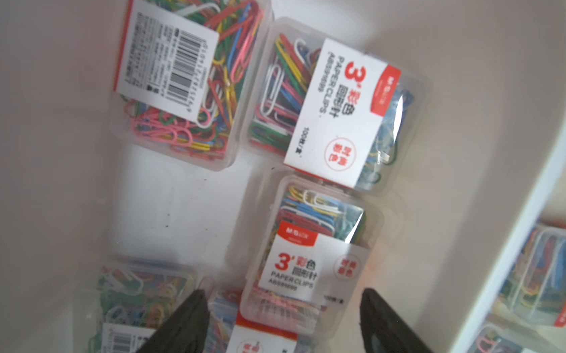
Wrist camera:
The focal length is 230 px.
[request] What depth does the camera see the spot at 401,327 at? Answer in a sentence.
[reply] The spot at 401,327 has a depth from the camera of 7.2 centimeters.
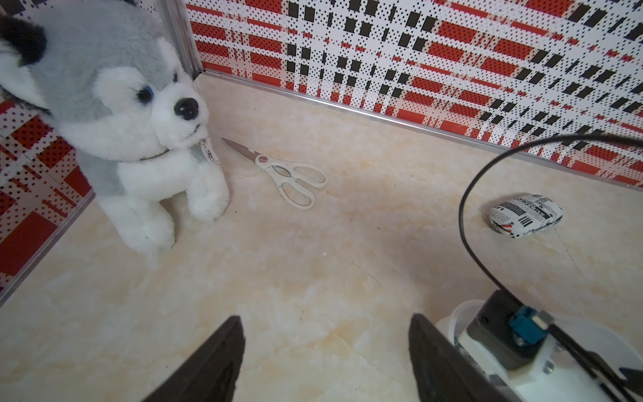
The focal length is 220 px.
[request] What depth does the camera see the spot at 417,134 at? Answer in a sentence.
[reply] The spot at 417,134 has a depth from the camera of 50.8 centimeters.
